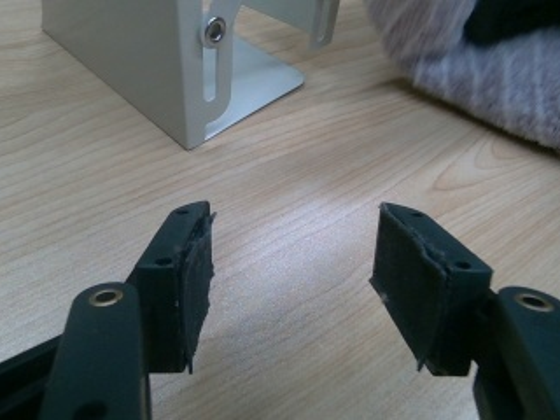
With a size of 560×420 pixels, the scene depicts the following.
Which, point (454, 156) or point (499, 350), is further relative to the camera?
point (454, 156)

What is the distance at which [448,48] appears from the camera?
19.7 centimetres

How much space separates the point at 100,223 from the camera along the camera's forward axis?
0.451ft

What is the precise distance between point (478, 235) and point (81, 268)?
15.3cm

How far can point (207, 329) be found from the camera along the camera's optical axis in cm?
11.9

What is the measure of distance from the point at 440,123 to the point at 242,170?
11.3 cm

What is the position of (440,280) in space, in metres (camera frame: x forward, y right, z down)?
(0.073, 0.030, 0.013)

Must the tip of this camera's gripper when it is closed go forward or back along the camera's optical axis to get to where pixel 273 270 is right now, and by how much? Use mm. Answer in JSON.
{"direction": "forward", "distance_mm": 22}

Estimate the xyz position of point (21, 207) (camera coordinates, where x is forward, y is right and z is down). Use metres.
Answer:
(0.137, -0.097, -0.001)

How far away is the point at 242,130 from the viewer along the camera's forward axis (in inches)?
7.15

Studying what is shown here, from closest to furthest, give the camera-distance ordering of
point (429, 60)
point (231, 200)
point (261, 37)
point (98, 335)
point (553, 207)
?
point (98, 335)
point (231, 200)
point (553, 207)
point (429, 60)
point (261, 37)

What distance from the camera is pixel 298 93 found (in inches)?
8.15

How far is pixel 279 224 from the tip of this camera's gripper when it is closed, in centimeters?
3.5

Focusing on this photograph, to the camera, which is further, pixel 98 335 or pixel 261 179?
pixel 261 179

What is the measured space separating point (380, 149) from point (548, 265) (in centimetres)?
8.3

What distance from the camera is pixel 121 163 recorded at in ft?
0.517

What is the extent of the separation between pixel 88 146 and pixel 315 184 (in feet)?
0.330

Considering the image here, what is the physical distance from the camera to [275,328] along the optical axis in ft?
0.401

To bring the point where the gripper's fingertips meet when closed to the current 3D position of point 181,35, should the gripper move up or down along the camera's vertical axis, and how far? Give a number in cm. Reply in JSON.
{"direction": "up", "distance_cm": 7.0}

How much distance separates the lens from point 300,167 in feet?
0.560

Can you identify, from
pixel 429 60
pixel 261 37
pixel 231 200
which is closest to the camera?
pixel 231 200

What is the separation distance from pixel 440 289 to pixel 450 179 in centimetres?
12.0

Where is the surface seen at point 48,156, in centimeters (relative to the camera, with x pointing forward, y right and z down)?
(15.4, -9.8, -2.3)

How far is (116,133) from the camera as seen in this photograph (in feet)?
0.552

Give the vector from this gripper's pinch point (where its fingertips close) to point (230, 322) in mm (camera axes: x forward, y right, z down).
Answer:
(7, -19, 29)

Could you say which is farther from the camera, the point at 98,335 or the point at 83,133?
the point at 83,133

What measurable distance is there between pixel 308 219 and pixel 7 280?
0.354 feet
